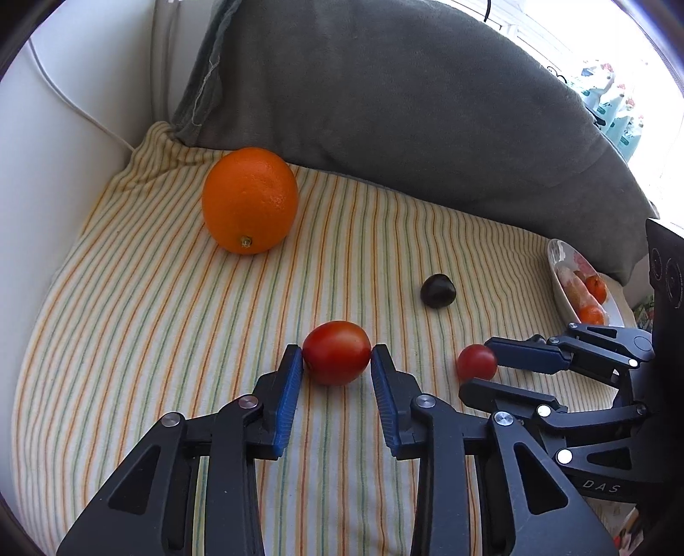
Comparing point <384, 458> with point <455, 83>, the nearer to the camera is point <384, 458>.
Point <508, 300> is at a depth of 0.179 m.
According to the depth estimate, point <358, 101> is 0.171 m from the camera.
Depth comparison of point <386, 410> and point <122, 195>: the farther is point <122, 195>.
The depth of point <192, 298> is 0.126 m.
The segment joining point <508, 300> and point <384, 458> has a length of 0.156 m.
